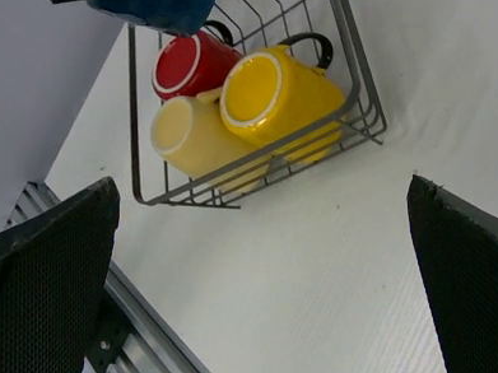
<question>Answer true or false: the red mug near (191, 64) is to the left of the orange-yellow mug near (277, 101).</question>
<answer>True.</answer>
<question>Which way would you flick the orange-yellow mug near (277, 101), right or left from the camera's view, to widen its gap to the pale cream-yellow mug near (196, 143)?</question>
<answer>Right.</answer>
